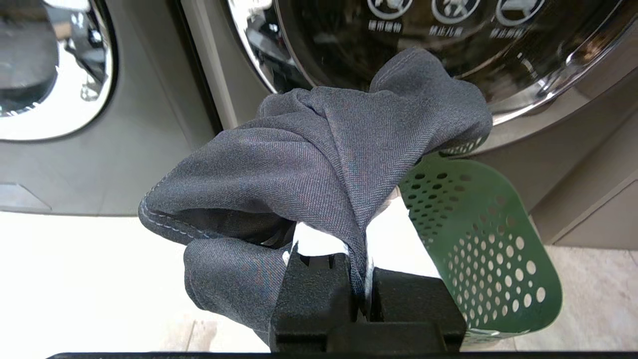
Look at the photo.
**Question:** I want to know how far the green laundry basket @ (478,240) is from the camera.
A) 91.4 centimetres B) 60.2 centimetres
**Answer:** B

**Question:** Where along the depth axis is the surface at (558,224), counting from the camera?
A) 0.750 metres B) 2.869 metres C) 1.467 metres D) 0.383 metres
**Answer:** A

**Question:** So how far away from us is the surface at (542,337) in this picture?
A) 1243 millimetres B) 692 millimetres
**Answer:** B

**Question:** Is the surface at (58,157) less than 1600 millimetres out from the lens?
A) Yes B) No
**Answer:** A

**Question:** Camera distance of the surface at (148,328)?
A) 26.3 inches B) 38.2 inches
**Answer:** A

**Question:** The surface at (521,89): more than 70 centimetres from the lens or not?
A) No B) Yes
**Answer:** A

